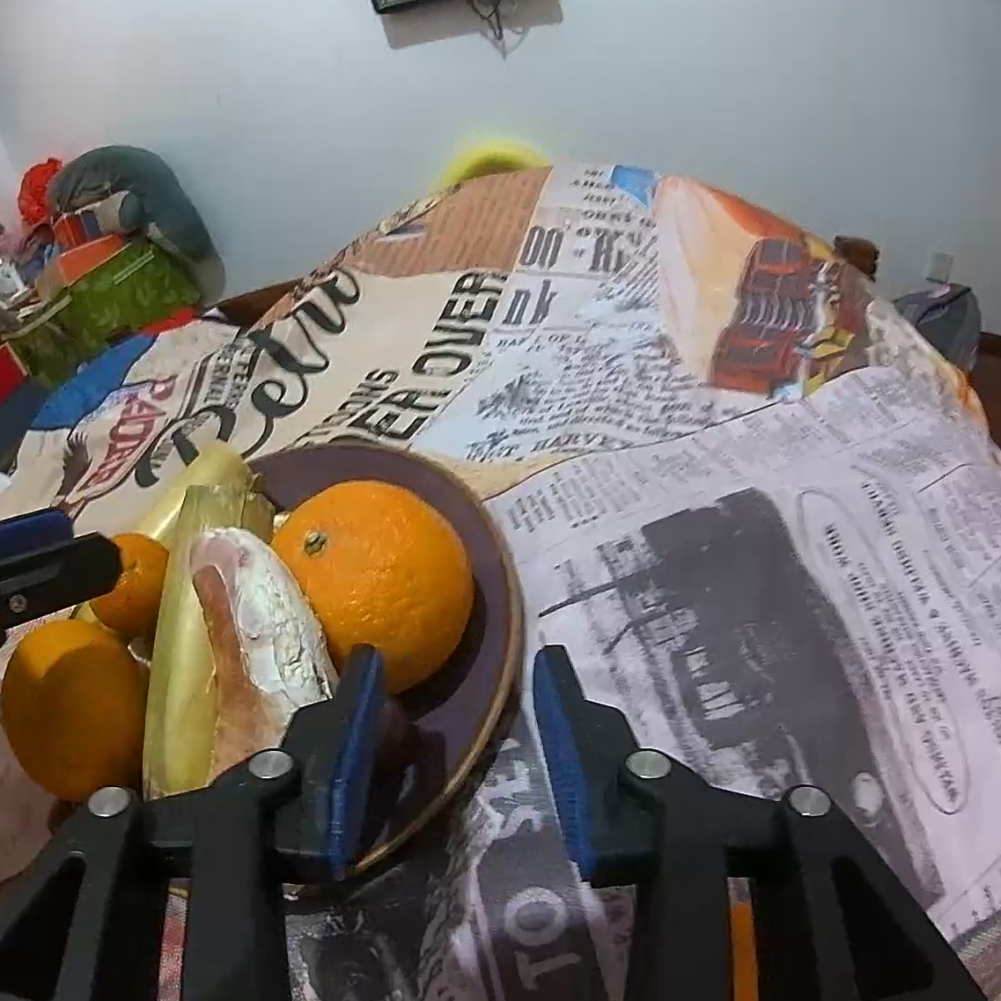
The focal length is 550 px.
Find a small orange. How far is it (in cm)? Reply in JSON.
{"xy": [379, 564], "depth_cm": 14.2}
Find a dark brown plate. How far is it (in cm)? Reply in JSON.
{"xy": [457, 708], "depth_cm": 15.4}
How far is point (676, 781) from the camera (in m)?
0.072
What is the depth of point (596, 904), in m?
0.110
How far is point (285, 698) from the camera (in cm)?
11.4
